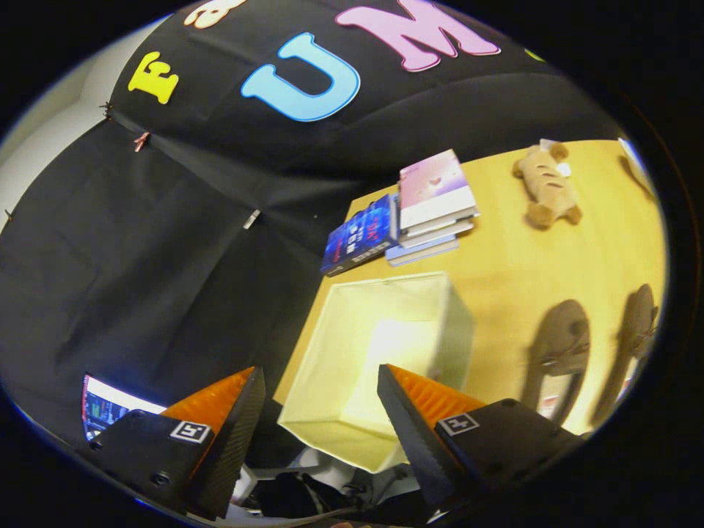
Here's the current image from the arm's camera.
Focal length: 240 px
**Please give distance of the wooden table at x=504, y=249 from the point at x=441, y=279. Say it as you would aloud.**
two hundred thirty millimetres

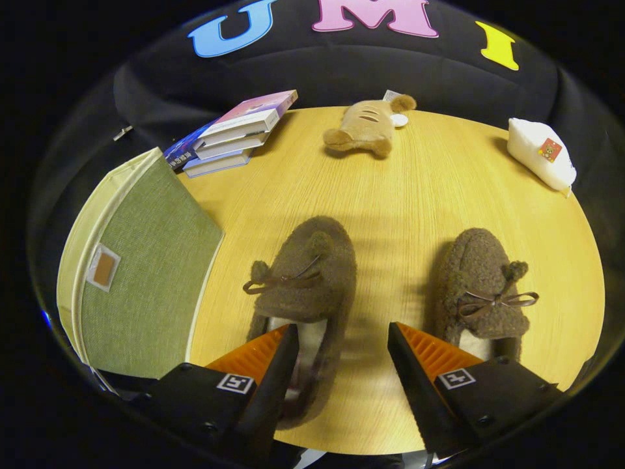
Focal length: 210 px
**Please give distance of the worktop at x=403, y=195 from the tan stuffed animal at x=366, y=127. Say it as you would aloud.**
one hundred fifty-two millimetres

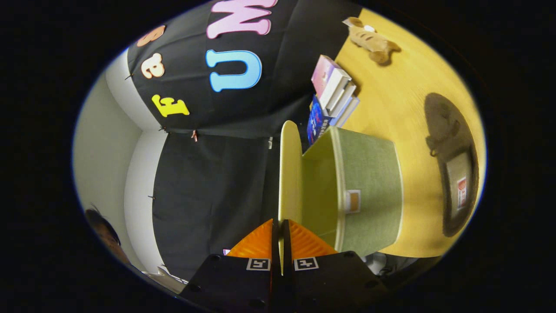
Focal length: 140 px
**Please give distance of the point at x=299, y=60 from the green fabric storage box at x=369, y=191. Say it as you would aloud.**
seven hundred thirty-nine millimetres

